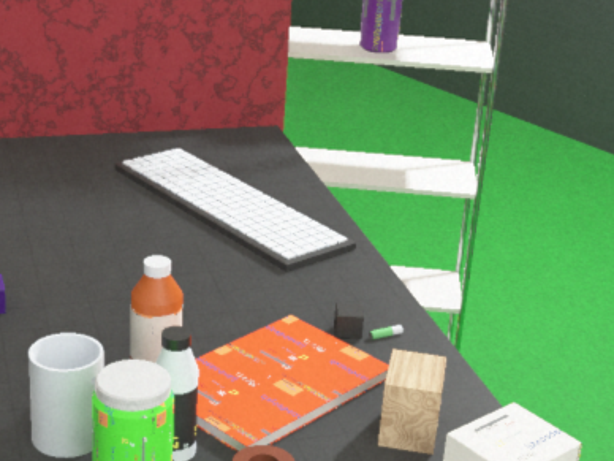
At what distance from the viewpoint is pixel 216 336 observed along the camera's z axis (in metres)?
1.496

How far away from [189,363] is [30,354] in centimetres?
16.4

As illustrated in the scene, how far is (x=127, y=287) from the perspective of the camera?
1597 mm

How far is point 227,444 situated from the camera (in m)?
1.289

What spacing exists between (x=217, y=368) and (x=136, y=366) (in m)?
0.247

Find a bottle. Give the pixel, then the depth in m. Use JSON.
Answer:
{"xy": [154, 308], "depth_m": 1.363}

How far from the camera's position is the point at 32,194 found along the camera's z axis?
185.1 centimetres

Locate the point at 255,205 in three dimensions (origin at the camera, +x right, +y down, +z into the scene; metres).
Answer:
(-0.078, -0.038, 1.830)

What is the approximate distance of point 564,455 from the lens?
118.4 centimetres

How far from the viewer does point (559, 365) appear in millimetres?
2797

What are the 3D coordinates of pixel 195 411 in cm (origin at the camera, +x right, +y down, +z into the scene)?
(-11.5, 18.6, 124.6)

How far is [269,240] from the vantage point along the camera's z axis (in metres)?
1.719

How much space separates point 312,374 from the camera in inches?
55.23
